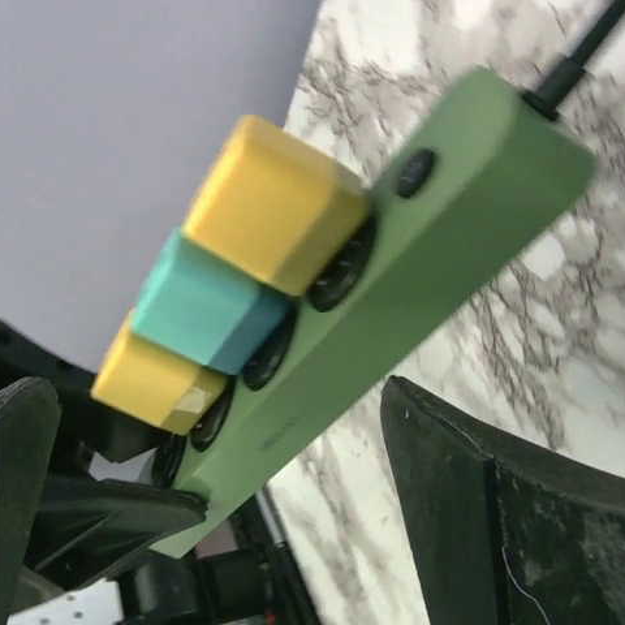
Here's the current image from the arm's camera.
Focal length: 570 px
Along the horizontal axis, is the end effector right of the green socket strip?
no
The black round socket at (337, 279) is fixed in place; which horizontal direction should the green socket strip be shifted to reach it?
left
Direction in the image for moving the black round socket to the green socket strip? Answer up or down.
up
